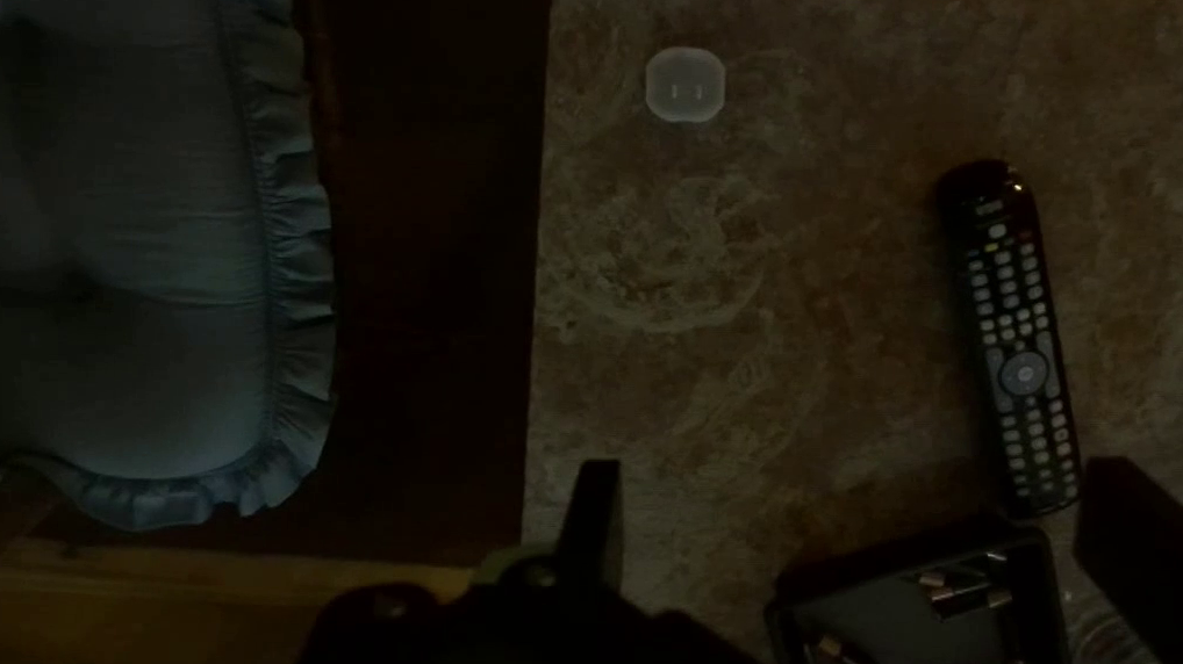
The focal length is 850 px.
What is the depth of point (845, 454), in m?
0.519
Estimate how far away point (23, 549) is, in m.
1.058
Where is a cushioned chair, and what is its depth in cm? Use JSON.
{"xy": [134, 246], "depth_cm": 57.3}
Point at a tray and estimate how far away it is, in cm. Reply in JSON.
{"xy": [1044, 582], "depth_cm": 50.0}
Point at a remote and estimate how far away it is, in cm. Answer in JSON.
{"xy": [1016, 339], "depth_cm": 45.0}
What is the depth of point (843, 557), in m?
0.538
